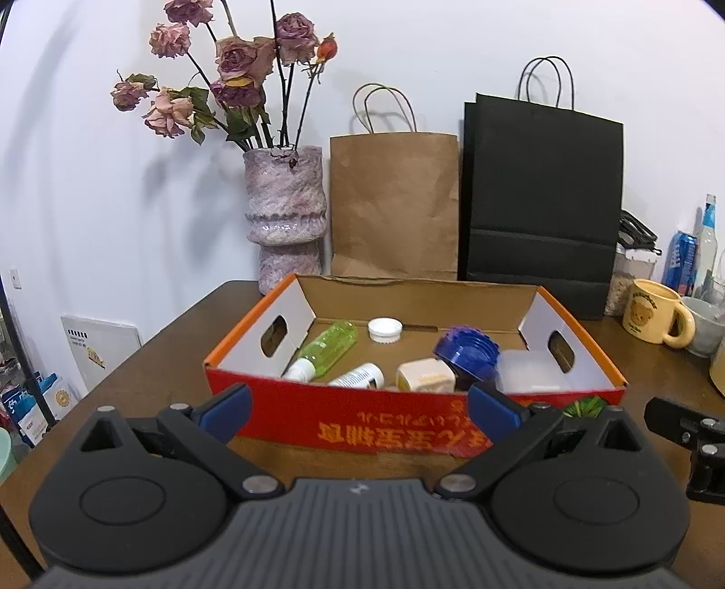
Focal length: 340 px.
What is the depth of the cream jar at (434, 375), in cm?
28.8
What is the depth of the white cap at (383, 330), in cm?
42.0
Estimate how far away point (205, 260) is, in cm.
66.1
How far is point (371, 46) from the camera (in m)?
0.460
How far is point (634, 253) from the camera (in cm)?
41.3
